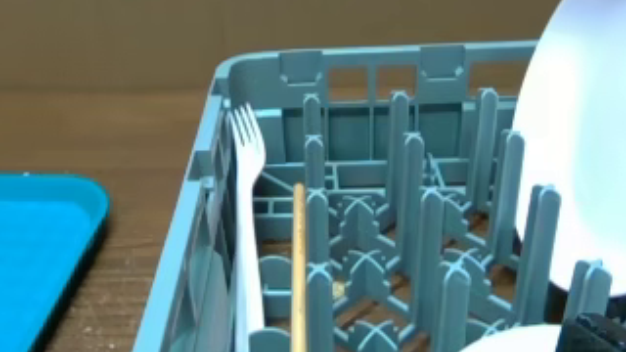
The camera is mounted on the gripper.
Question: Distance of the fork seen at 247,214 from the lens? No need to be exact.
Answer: 363 millimeters

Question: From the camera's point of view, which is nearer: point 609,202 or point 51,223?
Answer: point 609,202

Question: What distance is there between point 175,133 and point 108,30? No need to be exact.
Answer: 146 millimeters

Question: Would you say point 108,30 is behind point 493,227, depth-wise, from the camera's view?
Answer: yes

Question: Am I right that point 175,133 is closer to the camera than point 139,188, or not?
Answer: no

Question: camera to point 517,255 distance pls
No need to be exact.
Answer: 382 millimeters

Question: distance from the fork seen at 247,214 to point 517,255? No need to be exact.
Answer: 157 millimeters

